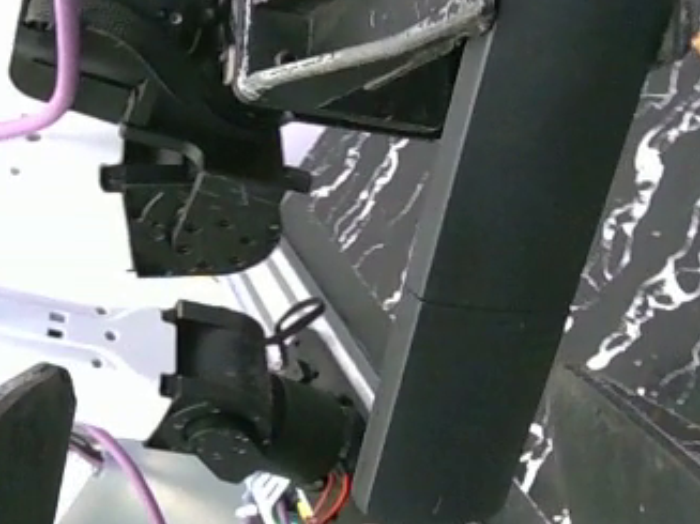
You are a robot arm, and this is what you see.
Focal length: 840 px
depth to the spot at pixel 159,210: 13.3 inches
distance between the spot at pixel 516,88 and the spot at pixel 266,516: 19.5 inches
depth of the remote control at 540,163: 6.5 inches
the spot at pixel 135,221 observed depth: 13.4 inches
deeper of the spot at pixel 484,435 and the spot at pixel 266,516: the spot at pixel 266,516
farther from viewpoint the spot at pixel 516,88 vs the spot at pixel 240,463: the spot at pixel 240,463
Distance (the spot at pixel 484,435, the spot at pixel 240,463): 13.1 inches
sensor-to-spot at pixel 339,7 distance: 7.6 inches
